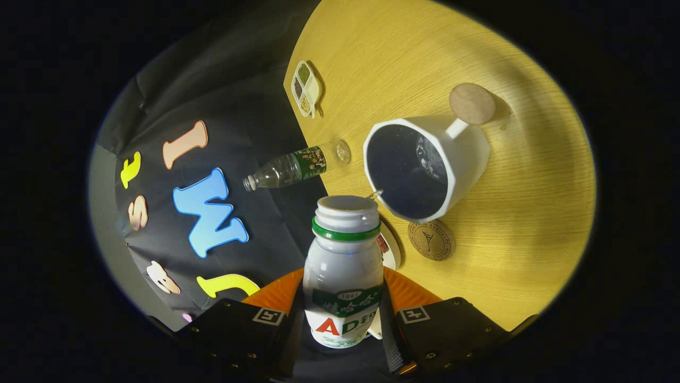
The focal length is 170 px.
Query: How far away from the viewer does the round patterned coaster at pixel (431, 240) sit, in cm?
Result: 25.5
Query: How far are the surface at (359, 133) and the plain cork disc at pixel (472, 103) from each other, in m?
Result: 0.271
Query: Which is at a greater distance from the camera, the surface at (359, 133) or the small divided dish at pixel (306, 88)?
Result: small divided dish at pixel (306, 88)
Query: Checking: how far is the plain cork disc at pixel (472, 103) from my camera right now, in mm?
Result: 44
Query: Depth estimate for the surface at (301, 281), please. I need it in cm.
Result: 11.2
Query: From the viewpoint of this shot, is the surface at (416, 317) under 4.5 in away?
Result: yes
